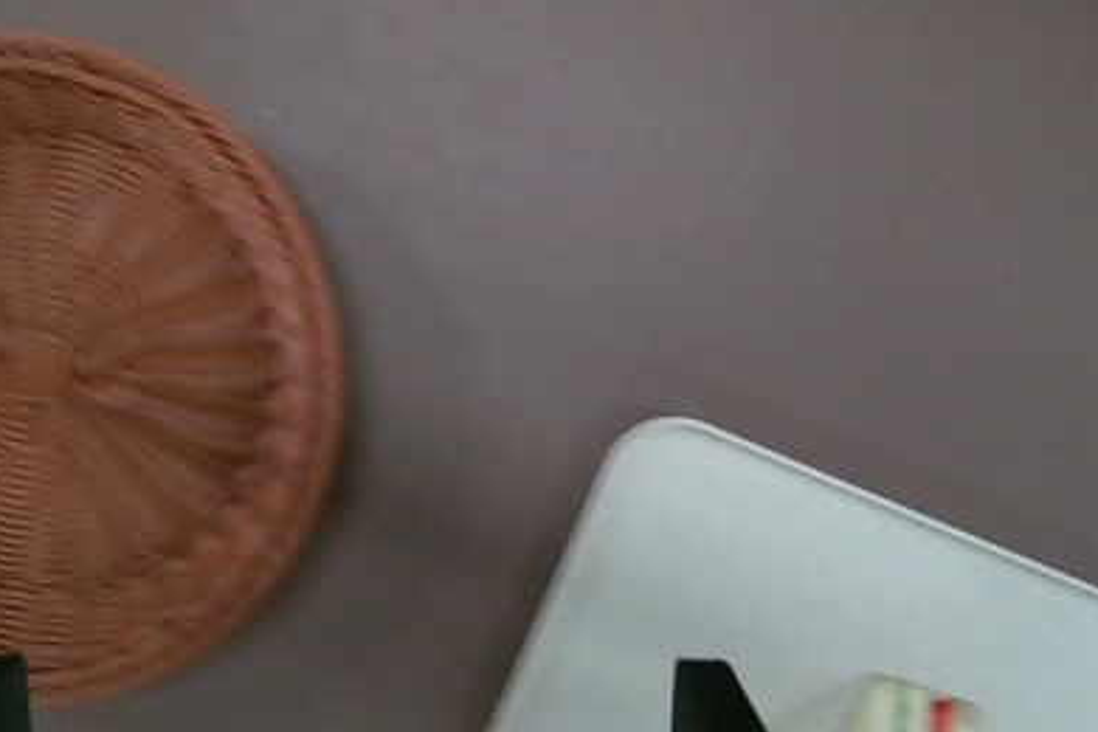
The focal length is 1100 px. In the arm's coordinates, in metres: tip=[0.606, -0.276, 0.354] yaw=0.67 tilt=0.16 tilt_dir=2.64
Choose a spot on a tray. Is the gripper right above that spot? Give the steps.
Tray: at (674, 575)
Spot straight below the gripper: (459, 417)
Offset right in the picture ~ 0.100 m
Offset up in the picture ~ -0.074 m
Picture right, in the arm's axes = (cos(yaw), sin(yaw)) = (cos(0.67), sin(0.67)) = (0.784, 0.621)
Picture up, in the arm's axes = (-sin(yaw), cos(yaw)) = (-0.621, 0.784)
Move = offset right * picture right + offset up * picture up = 0.100 * (0.784, 0.621) + (-0.074) * (-0.621, 0.784) = (0.124, 0.004) m
New position = tip + move = (0.606, -0.276) + (0.124, 0.004) = (0.730, -0.272) m
Distance to move = sqrt(0.124**2 + 0.004**2) = 0.124 m
Lined up (within 0.02 m)? 0.124 >= 0.02, so no
